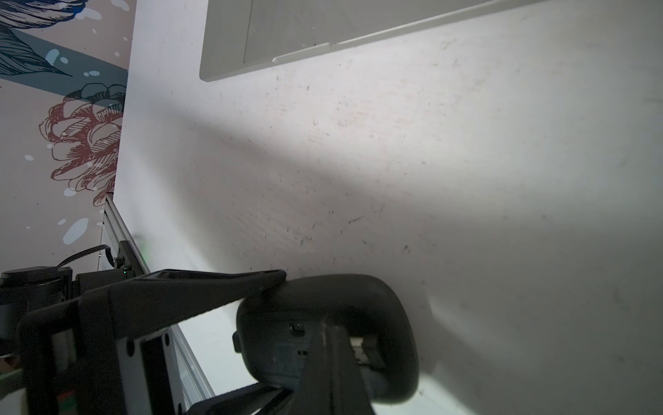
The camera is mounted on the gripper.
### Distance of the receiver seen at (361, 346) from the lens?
97mm

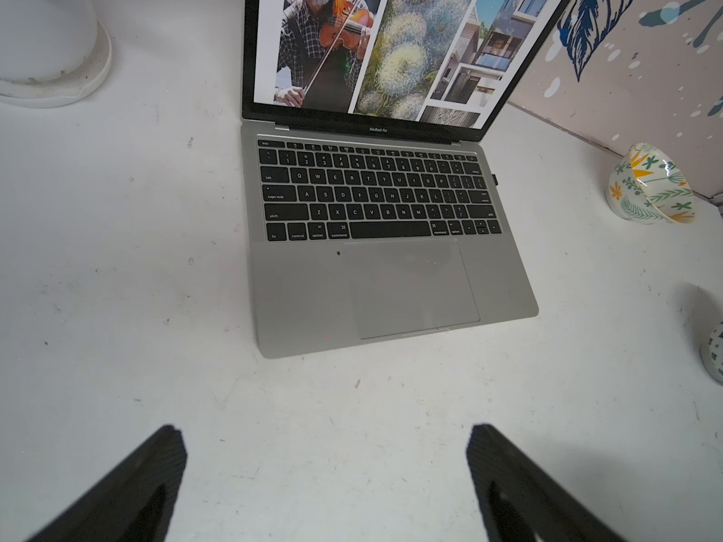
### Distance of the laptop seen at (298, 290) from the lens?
264mm

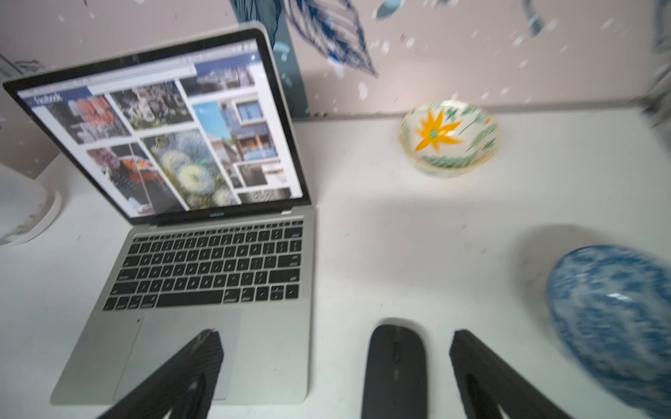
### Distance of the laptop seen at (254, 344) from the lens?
267mm

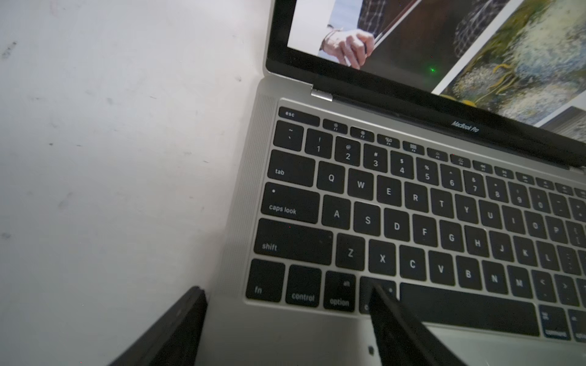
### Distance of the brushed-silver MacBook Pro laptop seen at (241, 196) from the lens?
108mm

